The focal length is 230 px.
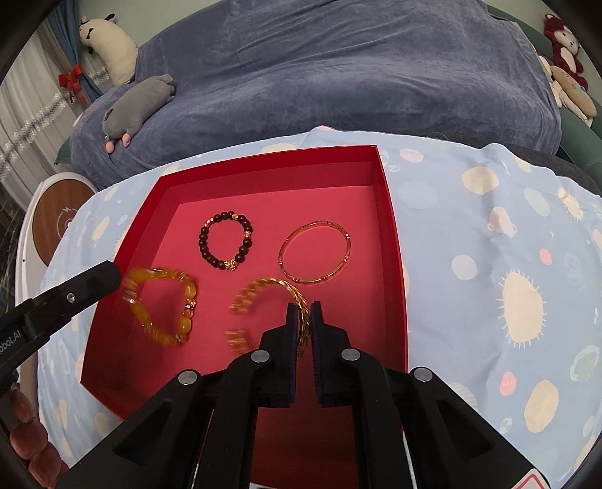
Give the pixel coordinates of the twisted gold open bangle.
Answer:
(271,293)

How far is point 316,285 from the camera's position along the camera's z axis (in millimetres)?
175

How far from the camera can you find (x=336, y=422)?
0.387 feet

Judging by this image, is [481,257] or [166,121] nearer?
[481,257]

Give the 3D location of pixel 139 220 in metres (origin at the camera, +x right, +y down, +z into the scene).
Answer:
(-0.173, -0.035, 0.203)

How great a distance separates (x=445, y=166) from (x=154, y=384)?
0.370 metres

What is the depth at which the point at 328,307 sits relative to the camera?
0.164 metres

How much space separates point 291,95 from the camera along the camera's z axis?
588mm

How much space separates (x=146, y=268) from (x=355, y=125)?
0.658 m

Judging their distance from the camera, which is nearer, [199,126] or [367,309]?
[367,309]

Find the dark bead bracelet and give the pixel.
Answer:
(226,245)

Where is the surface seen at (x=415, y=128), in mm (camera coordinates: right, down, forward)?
(351, -387, 586)

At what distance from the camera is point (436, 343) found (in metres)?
0.133

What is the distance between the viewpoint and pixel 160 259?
22.2cm

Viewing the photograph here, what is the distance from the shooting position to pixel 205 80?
2.787 feet

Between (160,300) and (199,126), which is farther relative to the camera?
(199,126)

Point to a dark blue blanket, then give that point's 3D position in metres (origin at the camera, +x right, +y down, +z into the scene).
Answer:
(339,75), at (0.114, -0.548, 0.562)

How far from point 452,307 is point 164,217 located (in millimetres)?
303

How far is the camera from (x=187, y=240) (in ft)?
0.750

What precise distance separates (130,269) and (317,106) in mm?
647

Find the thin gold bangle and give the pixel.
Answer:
[316, 252]

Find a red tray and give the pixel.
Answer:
(391, 241)

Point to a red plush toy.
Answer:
(564, 41)
